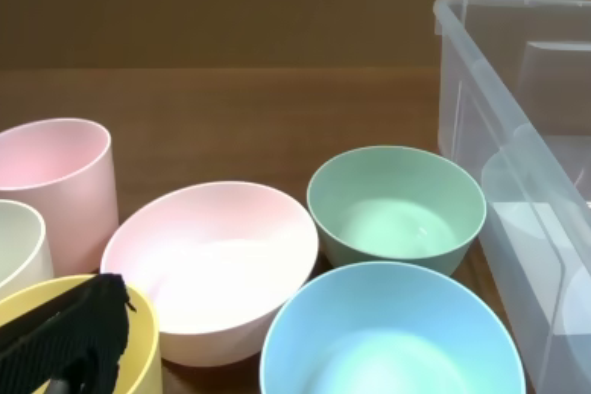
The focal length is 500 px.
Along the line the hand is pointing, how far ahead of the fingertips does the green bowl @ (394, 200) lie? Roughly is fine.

Roughly 25 centimetres.

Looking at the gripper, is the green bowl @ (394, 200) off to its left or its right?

Right.

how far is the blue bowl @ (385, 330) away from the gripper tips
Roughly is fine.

Roughly 20 centimetres.

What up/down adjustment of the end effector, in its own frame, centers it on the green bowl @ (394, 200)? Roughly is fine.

Down: 15 centimetres.

